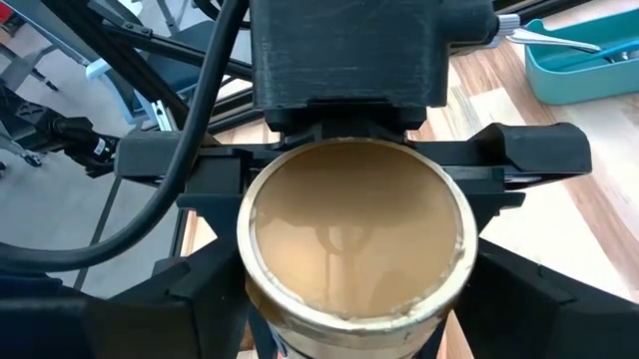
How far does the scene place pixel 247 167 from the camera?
0.14 meters

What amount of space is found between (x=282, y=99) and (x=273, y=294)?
0.151 feet

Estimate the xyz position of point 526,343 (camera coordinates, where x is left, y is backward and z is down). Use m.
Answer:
(-0.042, -0.065, 0.033)

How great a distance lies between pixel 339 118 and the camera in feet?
0.40

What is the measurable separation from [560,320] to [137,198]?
2.28 m

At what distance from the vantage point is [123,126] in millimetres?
2553

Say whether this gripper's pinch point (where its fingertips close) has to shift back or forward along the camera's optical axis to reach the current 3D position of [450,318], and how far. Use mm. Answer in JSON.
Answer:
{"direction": "forward", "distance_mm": 199}

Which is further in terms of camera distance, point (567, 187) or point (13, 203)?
point (13, 203)

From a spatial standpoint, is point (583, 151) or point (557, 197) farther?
point (557, 197)

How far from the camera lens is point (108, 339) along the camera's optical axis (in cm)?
3.9

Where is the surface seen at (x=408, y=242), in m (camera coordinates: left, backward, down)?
(-0.022, -0.080, 0.015)

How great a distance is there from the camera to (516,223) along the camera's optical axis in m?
0.33

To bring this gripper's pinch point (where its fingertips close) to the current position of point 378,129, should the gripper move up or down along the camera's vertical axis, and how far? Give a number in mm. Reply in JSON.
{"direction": "up", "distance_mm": 38}

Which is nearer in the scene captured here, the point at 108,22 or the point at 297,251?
the point at 297,251

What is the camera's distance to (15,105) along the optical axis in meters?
0.53

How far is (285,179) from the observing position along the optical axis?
0.306 feet

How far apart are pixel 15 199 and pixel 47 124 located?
9.344 feet

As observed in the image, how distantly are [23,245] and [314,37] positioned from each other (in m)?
2.96

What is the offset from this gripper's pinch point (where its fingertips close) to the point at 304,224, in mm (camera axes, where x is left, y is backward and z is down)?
(15, 25, -7)

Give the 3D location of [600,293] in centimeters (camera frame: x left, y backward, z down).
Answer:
(-5.4, -6.1, 2.2)

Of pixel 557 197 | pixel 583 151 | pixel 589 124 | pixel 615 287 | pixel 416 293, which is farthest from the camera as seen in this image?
pixel 589 124

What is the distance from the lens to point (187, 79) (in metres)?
1.41

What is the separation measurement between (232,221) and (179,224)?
1.445 ft

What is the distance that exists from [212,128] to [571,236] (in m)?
0.55

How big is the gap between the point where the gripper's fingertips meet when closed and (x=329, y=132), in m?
0.04

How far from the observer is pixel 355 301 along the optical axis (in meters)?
0.07

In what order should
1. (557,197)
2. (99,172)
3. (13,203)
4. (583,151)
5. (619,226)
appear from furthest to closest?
(13,203) → (99,172) → (557,197) → (619,226) → (583,151)
